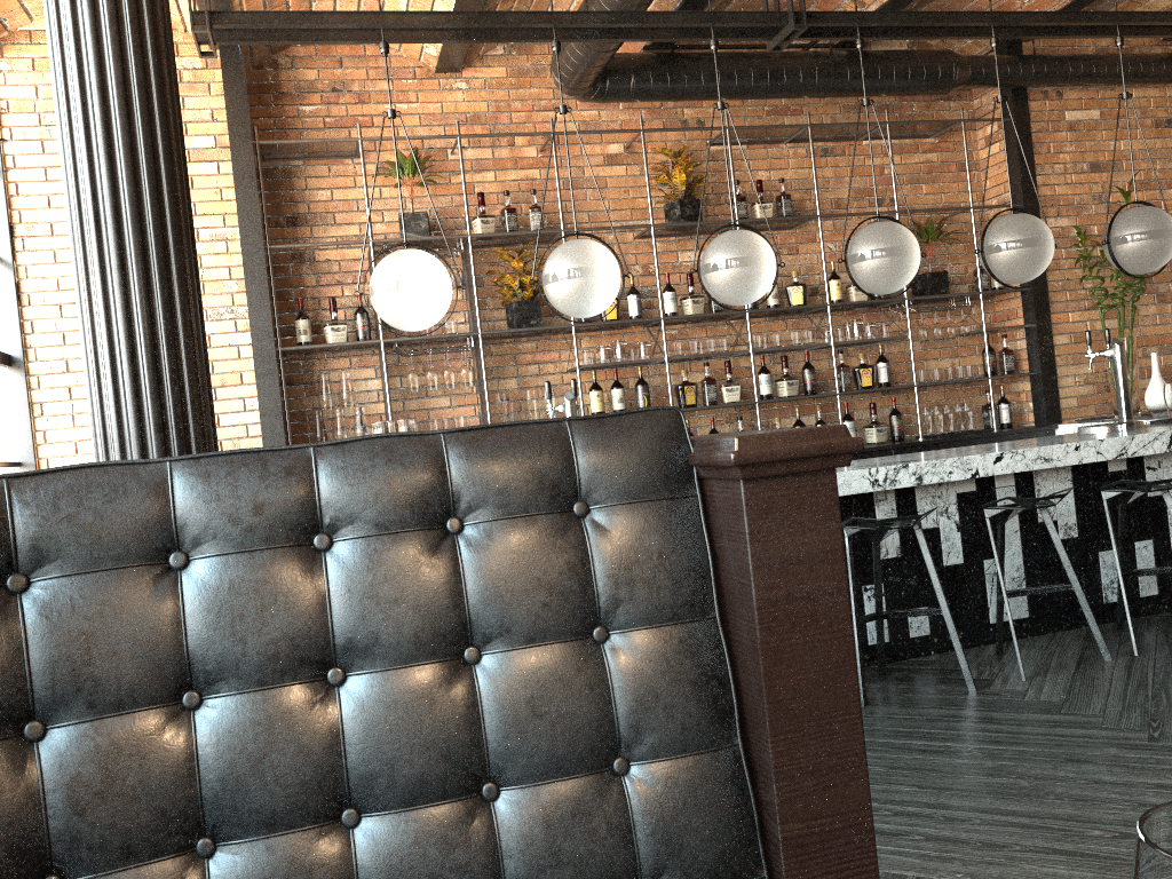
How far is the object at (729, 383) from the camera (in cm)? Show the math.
Endpoints: (730, 360), (730, 404)
Real size: about 28.0 cm
Size in the image = 404 - 360 = 44 px
Focal length: about 1010 px
Depth = focal length * real size / size in the image = 1010 * 28.0 / 44 = 642.7 cm
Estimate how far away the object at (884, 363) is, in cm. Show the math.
Endpoints: (880, 344), (884, 387)
Real size: about 29.0 cm
Size in the image = sqrt((884 - 880)^2 + (387 - 344)^2) = 43 px
Depth = focal length * real size / size in the image = 1010 * 29.0 / 43 = 681.2 cm
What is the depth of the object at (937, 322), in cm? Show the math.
Endpoints: (935, 308), (942, 340)
Real size: about 21.3 cm
Size in the image = sqrt((942 - 935)^2 + (340 - 308)^2) = 33 px
Depth = focal length * real size / size in the image = 1010 * 21.3 / 33 = 651.9 cm
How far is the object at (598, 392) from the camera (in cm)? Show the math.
Endpoints: (593, 370), (596, 414)
Real size: about 27.3 cm
Size in the image = sqrt((596 - 593)^2 + (414 - 370)^2) = 44 px
Depth = focal length * real size / size in the image = 1010 * 27.3 / 44 = 626.7 cm
